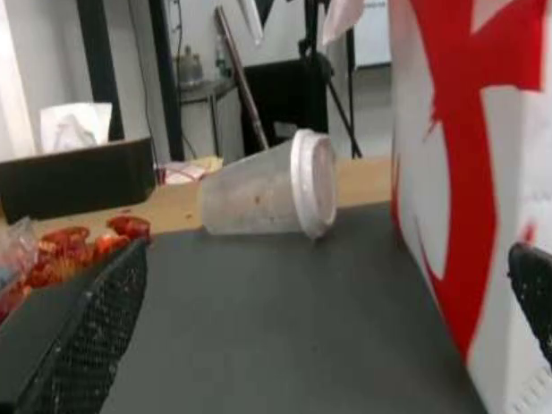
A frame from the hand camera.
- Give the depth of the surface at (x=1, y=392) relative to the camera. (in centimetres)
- Its depth is about 7.0 centimetres.
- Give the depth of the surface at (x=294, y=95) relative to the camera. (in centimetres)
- Its depth is about 267.6 centimetres.
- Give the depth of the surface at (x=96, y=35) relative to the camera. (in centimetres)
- Its depth is about 91.0 centimetres.
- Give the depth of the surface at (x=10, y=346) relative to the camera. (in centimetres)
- Its depth is about 8.0 centimetres.
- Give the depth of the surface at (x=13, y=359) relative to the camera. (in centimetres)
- Its depth is about 7.7 centimetres.
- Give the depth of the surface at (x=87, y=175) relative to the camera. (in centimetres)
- Its depth is about 70.6 centimetres.
